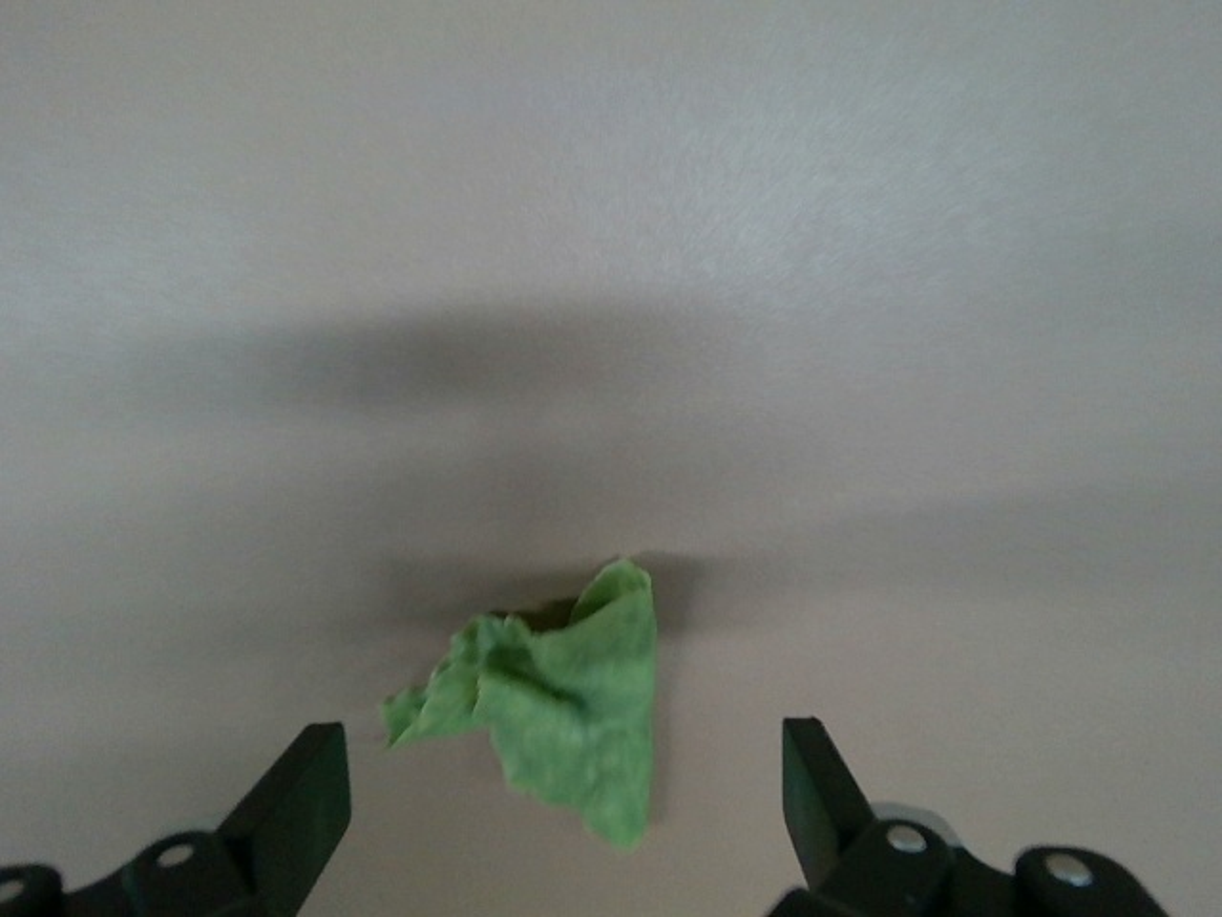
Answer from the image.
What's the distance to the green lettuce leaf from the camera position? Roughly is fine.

Approx. 27 centimeters.

